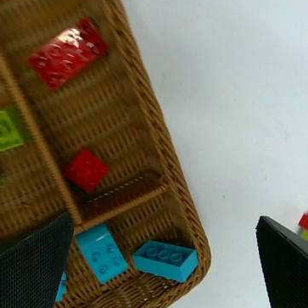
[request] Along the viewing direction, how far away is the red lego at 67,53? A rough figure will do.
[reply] 29 centimeters.
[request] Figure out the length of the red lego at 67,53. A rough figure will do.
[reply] 6 centimeters.
